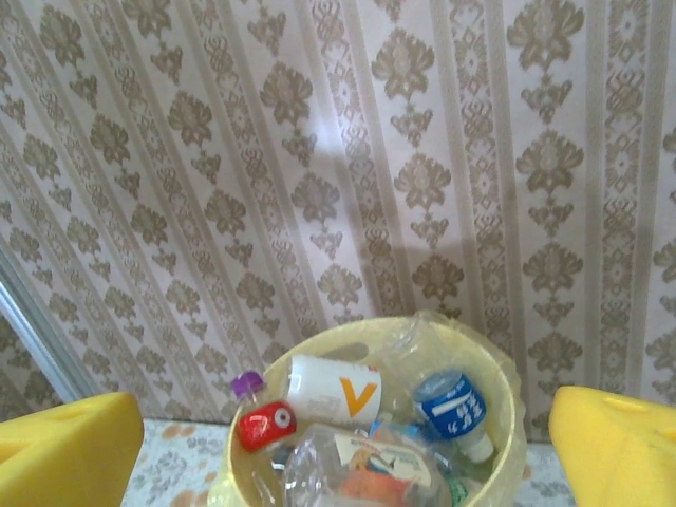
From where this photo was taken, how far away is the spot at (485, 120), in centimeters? 45.2cm
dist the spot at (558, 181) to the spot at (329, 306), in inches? 13.8in
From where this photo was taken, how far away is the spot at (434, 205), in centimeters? 51.2cm
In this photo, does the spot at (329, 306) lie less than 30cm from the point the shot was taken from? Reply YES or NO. NO
